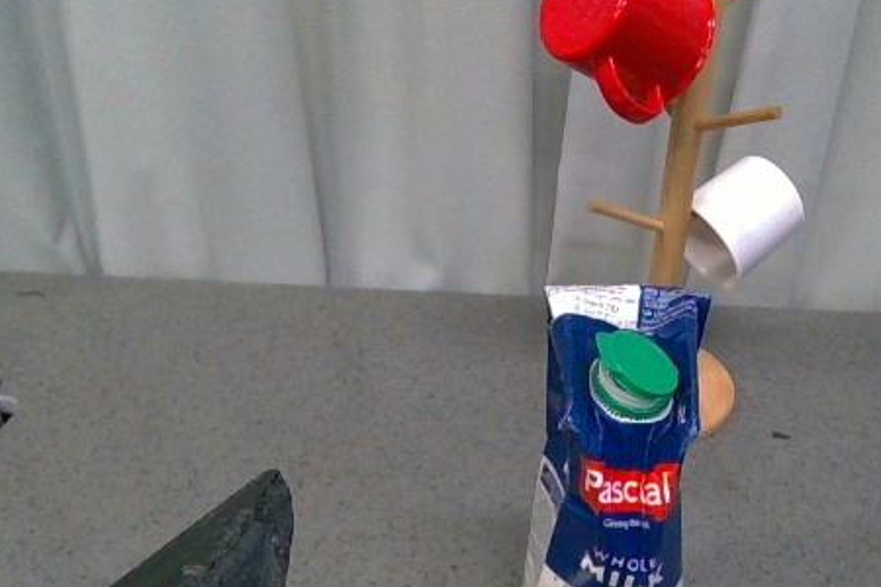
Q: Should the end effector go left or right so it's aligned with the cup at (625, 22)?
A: I'm going with right.
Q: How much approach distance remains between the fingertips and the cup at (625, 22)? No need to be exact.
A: 34 centimetres along the approach axis.
